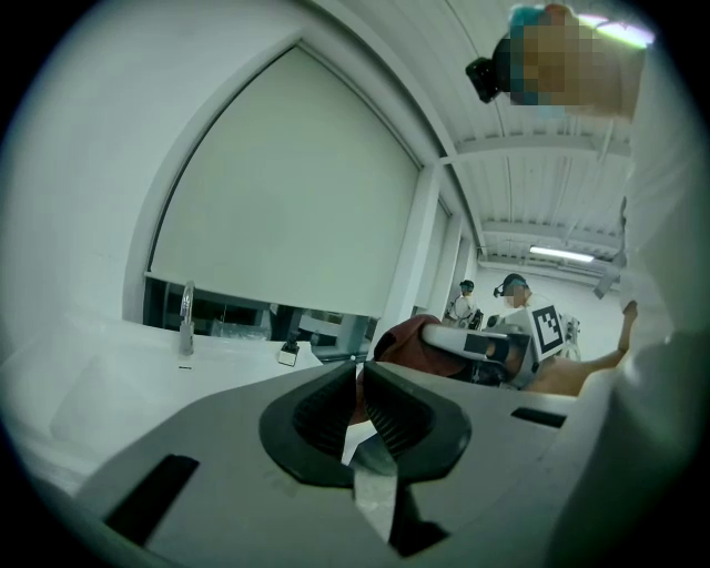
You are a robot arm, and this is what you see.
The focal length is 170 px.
> Can you see whether point (222, 330) or the cloth at (407, 332) is farther from the camera?
point (222, 330)
> By how much does the camera's distance to point (405, 235) exceed its distance to point (333, 225)?
528 mm
> depth of point (413, 135) relative to point (504, 372), how much more
1054 mm
> What distance is point (361, 425) from the camera at?
372 mm
> Along the viewing direction, how far away is point (251, 317)?
1246 mm
> Say how far point (504, 372) is from the cloth at (407, 332).
126 mm
> Measure how far point (251, 317) and point (413, 135) are from each other.
2146 mm
